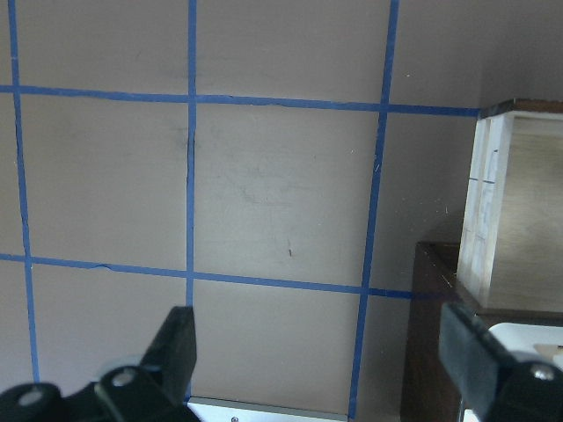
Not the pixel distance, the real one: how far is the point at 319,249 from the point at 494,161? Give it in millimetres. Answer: 244 mm.
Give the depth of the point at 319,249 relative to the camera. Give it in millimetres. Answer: 540 mm.
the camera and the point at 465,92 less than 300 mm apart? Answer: Nope.
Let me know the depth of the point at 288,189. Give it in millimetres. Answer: 533 mm.
